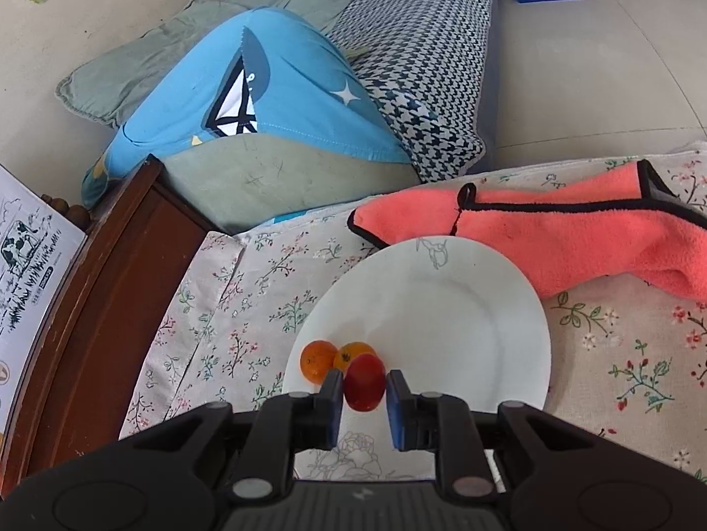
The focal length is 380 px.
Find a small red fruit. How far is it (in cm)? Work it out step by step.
Location: (365, 379)
Edge pixels: (364, 353), (364, 411)
Size in pixels = 411 - 353 = 58 px
Real size: about 2.2 cm
Depth = focal length * real size / size in pixels = 380 * 2.2 / 58 = 14.4 cm
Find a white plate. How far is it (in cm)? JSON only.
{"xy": [446, 311], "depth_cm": 25.0}
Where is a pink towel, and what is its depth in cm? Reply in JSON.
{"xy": [603, 225], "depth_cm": 17.5}
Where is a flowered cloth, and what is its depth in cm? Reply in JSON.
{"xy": [664, 375], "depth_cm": 15.5}
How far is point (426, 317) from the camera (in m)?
0.259
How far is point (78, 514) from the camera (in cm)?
3.9
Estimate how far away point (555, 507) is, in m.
0.048
